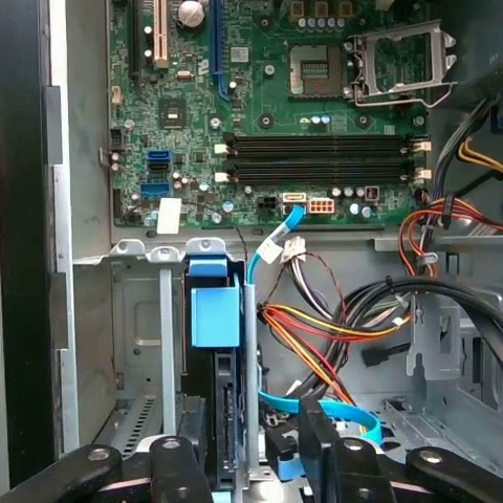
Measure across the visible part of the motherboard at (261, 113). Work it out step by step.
Actual span ≈ 24.2 cm
Edge pixels: (110, 113), (425, 113)
Apparent span = 425 − 110 = 315 px
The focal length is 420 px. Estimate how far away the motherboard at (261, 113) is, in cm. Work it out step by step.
Depth = focal length × actual span ÷ apparent span = 420 × 24.2 ÷ 315 = 32.3 cm
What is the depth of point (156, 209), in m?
0.316
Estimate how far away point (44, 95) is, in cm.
16.3
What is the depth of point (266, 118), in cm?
31.6
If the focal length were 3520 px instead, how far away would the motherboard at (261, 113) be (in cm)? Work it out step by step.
Depth = focal length × actual span ÷ apparent span = 3520 × 24.2 ÷ 315 = 270.4 cm
